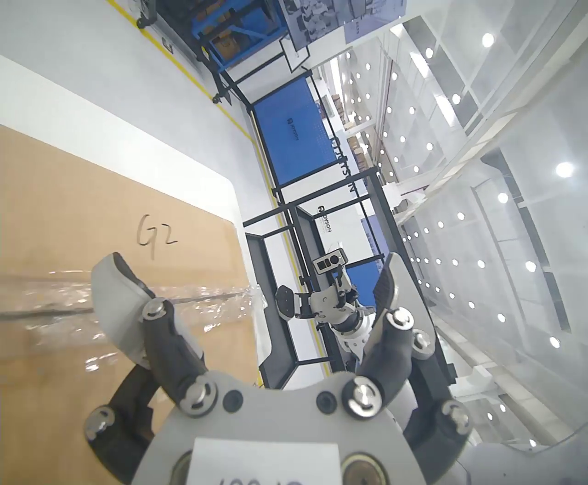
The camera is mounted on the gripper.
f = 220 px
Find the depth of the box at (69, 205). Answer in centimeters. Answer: 14.1 cm.
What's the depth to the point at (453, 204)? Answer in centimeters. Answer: 458.8 cm.
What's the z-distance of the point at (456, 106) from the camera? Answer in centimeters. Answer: 357.8 cm.
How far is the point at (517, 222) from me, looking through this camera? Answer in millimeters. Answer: 3373 mm.
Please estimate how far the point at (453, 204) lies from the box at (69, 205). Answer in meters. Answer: 5.945 m.
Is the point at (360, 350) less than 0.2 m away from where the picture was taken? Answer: No.
